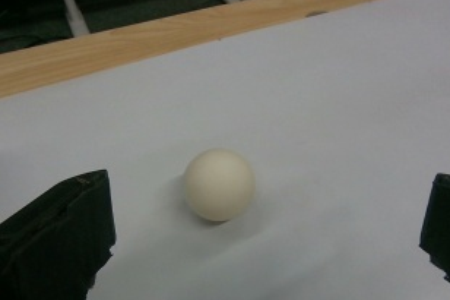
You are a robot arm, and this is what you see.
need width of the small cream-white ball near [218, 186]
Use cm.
Around 3.8 cm.
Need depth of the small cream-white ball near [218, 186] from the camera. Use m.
Around 0.162 m.
